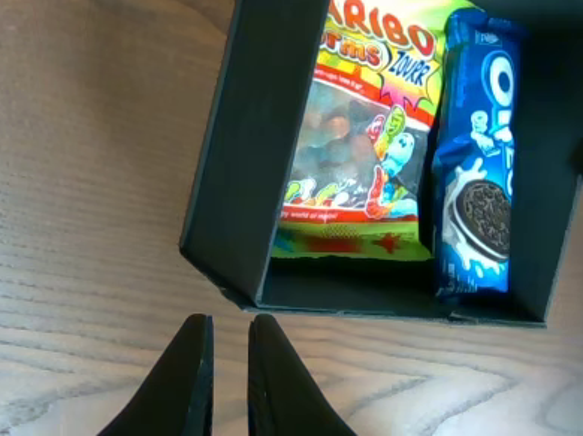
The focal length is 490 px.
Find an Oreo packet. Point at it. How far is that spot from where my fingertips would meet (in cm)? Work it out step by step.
Where the fingertips would meet: pixel (223, 339), depth ≈ 9.5 cm
Oreo packet: pixel (471, 167), depth ≈ 28.6 cm
Ahead = object depth - fingertip depth = 28.6 - 9.5 = 19.1 cm
Right of the fingertips ≈ 14.5 cm
Down from the fingertips ≈ -3.3 cm
Distance = √(ahead² + right² + down²) = √(19.1² + 14.5² + (-3.3)²) = 24.2 cm
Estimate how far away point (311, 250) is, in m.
0.267
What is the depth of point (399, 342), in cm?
33.9
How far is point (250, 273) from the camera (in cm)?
19.8
